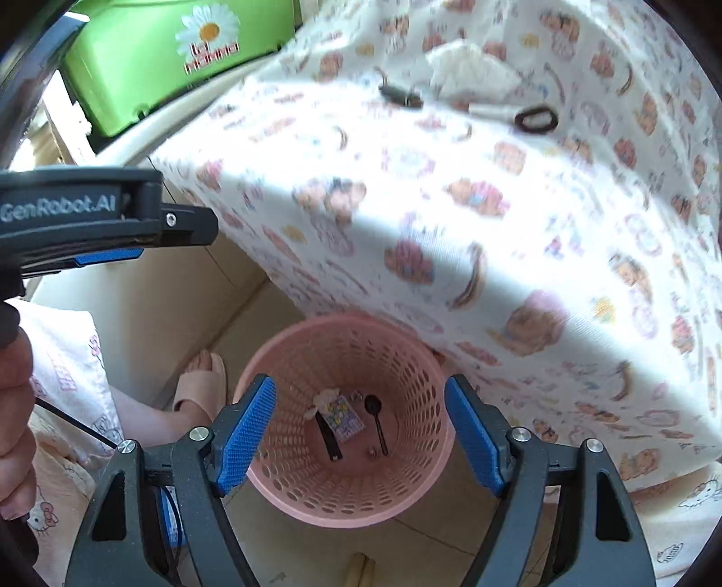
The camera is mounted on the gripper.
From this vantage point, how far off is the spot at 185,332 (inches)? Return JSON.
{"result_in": 18.0}

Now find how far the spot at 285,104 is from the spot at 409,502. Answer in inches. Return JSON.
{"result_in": 15.6}

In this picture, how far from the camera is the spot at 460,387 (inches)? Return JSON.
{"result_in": 3.7}

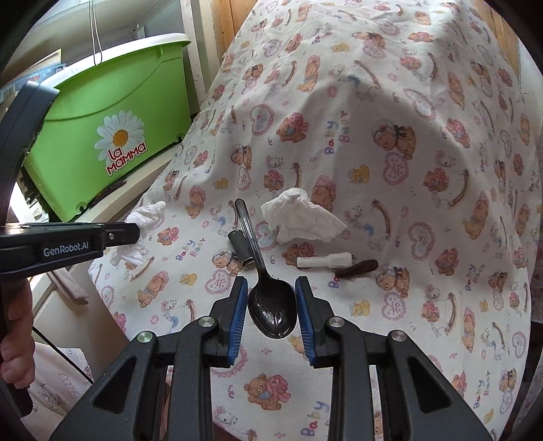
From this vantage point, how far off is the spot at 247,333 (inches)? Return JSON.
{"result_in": 6.2}

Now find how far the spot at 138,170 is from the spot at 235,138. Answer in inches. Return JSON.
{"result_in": 11.2}

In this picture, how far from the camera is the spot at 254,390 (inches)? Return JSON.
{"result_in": 4.8}

